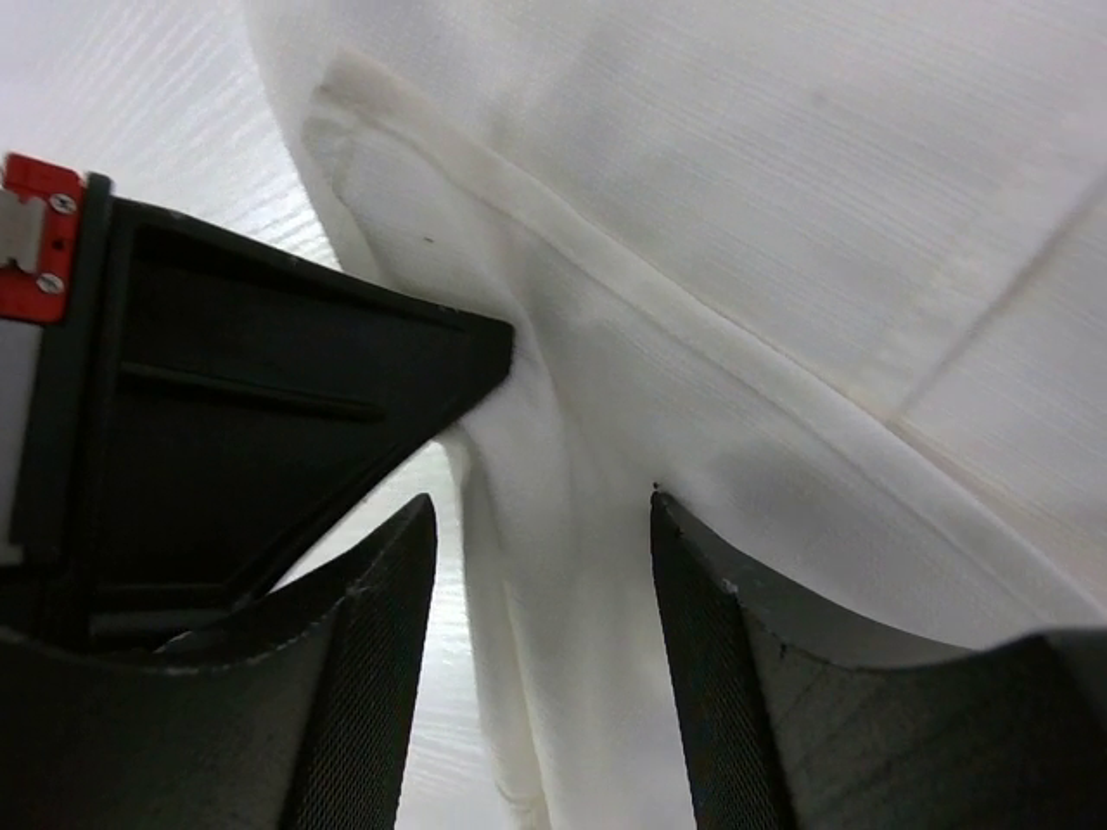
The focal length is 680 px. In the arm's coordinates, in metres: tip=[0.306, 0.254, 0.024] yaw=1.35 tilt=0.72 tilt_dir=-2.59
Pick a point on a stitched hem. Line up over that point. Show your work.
Stitched hem: at (571, 242)
Where the gripper would land: (575, 484)
Gap right in the picture ≈ -0.001 m
Gap up in the picture ≈ 0.056 m
Picture right, in the arm's axes = (cos(yaw), sin(yaw)) = (cos(1.35), sin(1.35)) = (0.219, 0.976)
Picture up, in the arm's axes = (-sin(yaw), cos(yaw)) = (-0.976, 0.219)
Move = gap right × picture right + gap up × picture up = -0.001 × (0.219, 0.976) + 0.056 × (-0.976, 0.219) = (-0.055, 0.011) m
Goal = tip + move = (0.306, 0.254) + (-0.055, 0.011) = (0.251, 0.265) m
Length of the move = √((-0.055)² + 0.011²) = 0.056 m
Lined up to begin with (within 0.02 m)? 0.056 ≥ 0.02, so no
